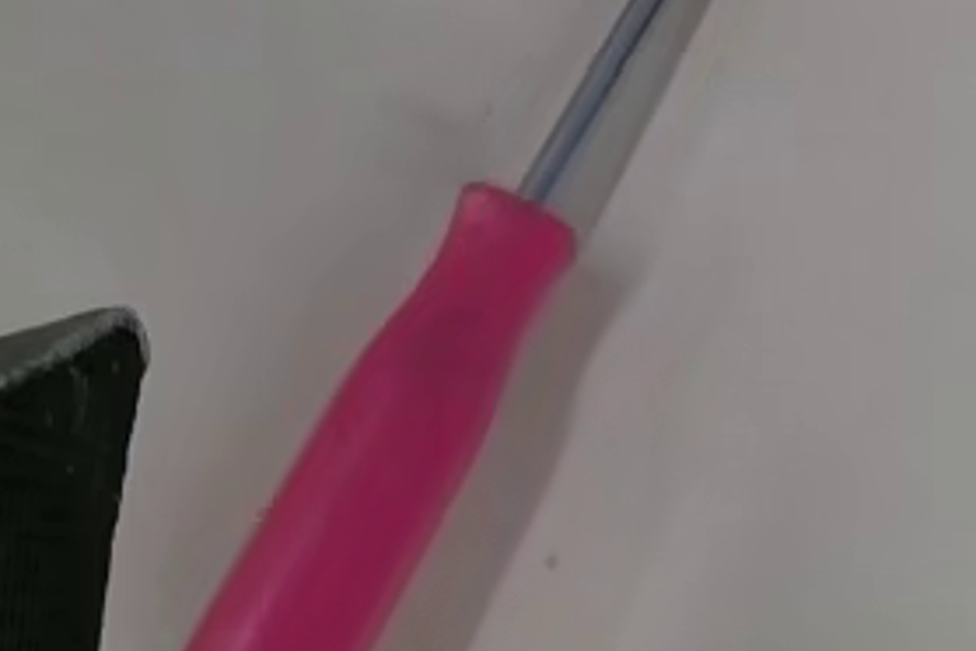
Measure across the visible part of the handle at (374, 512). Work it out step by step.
Real span ~ 1.9 cm
Opposite edges: (291, 467), (426, 541)
Span in the image = sqrt((426 - 291)**2 + (541 - 467)**2) = 154 px
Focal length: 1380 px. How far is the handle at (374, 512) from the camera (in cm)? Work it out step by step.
Depth = focal length * real span / span in the image = 1380 * 1.9 / 154 = 17.0 cm
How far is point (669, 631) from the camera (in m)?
0.174
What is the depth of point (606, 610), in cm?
17.5
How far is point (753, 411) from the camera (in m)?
0.185
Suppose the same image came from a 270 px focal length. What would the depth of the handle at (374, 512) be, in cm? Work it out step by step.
Depth = focal length * real span / span in the image = 270 * 1.9 / 154 = 3.3 cm
